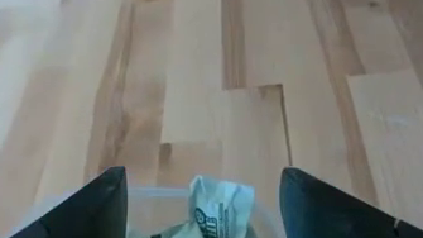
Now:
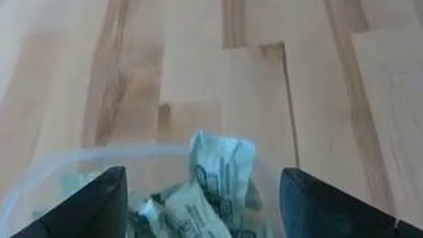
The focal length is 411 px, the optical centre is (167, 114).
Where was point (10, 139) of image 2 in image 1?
[14, 176]
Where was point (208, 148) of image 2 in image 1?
[208, 193]
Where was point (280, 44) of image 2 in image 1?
[279, 86]
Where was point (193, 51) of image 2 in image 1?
[194, 91]
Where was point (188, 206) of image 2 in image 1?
out of view
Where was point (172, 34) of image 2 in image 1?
[173, 74]
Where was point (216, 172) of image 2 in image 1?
[215, 216]
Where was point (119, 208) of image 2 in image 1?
on the gripper
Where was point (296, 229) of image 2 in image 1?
on the gripper
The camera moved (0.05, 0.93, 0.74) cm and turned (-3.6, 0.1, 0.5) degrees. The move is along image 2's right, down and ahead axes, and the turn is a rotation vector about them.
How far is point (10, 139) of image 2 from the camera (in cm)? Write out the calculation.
Same point in image 1: (14, 176)
Lens distortion: small
Corrected for the turn = (14, 176) rotated by (3.6, -0.1, -0.5) degrees = (15, 151)
Disparity in y = 151 - 139 = 12 px
Pixels from centre = 151 - 114 = 37 px
Depth = (focal length × move down - pixels from centre × move ahead) / disparity = (411 × 0.93 - 37 × 0.74) / 12 = (382.23 - 27.38) / 12 = 354.85 / 12 = 29.6 cm
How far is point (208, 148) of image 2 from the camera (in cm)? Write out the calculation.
Same point in image 1: (208, 193)
Lens distortion: small
Corrected for the turn = (208, 193) rotated by (3.6, -0.1, -0.5) degrees = (207, 166)
Disparity in y = 166 - 148 = 18 px
Pixels from centre = 166 - 114 = 52 px
Depth = (focal length × move down - pixels from centre × move ahead) / disparity = (411 × 0.93 - 52 × 0.74) / 18 = (382.23 - 38.48) / 18 = 343.75 / 18 = 19.1 cm
